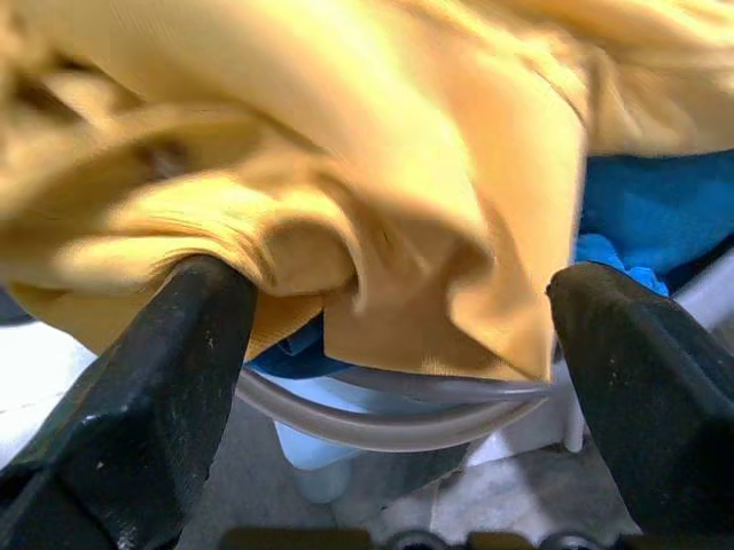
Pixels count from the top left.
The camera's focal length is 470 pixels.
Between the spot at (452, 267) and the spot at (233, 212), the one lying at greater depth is the spot at (452, 267).
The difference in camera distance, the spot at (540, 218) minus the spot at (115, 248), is one inch.
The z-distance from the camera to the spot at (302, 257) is four inches.
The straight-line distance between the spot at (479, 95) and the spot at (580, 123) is one inch.
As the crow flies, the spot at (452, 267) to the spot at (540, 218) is one inch.
